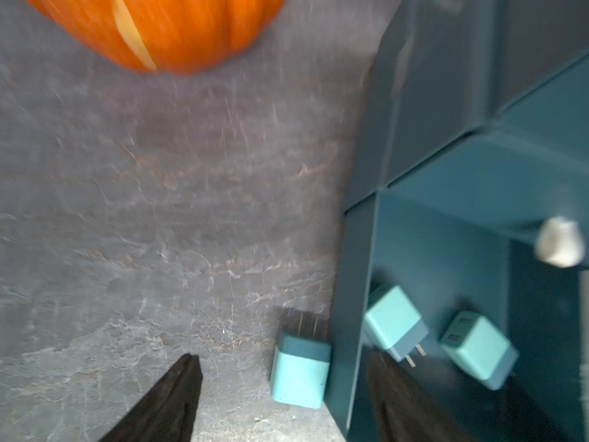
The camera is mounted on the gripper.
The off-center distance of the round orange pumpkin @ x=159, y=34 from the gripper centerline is 0.082 metres to the left.
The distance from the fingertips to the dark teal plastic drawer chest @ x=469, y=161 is 0.120 metres.
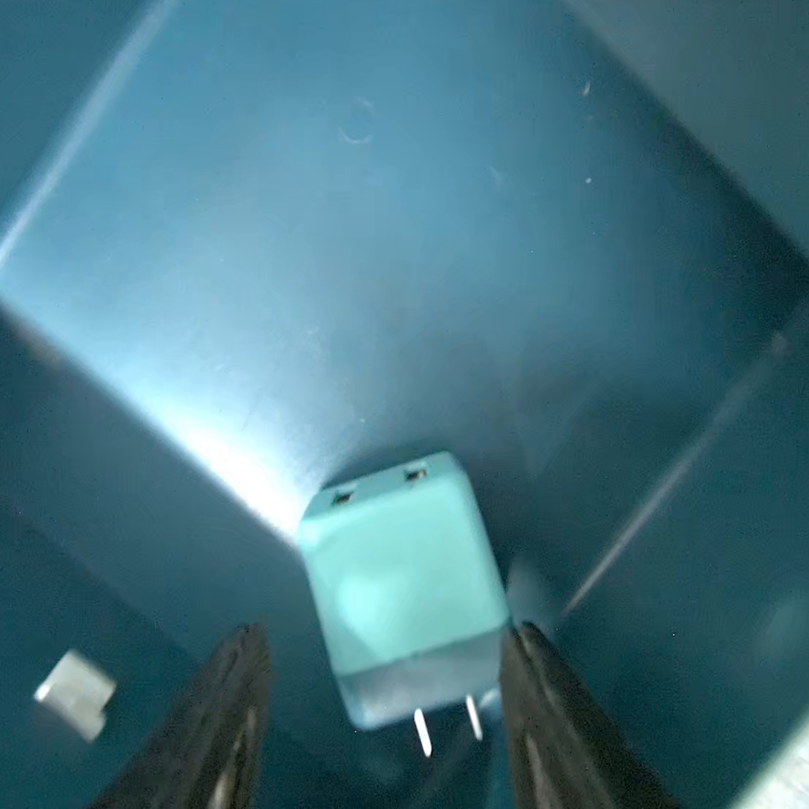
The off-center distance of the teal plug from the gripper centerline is 0.004 metres to the right.
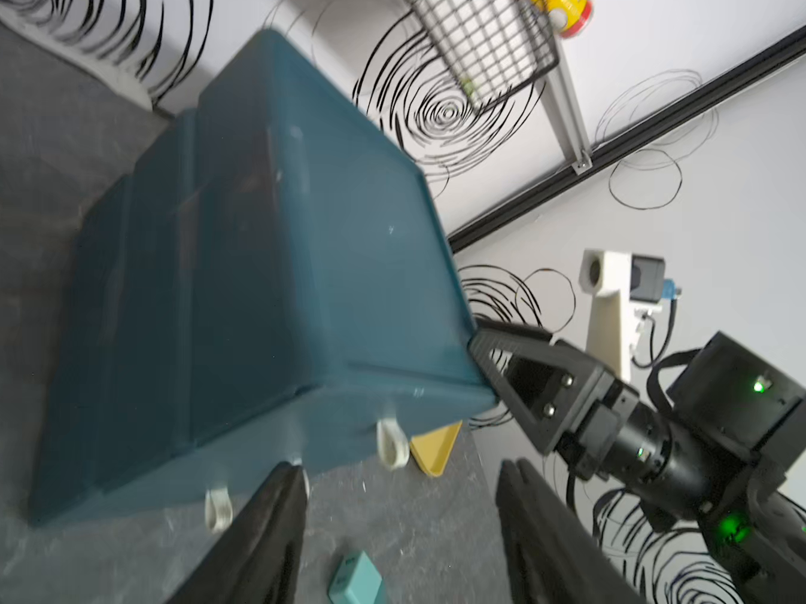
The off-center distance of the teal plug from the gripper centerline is 0.040 metres to the left.
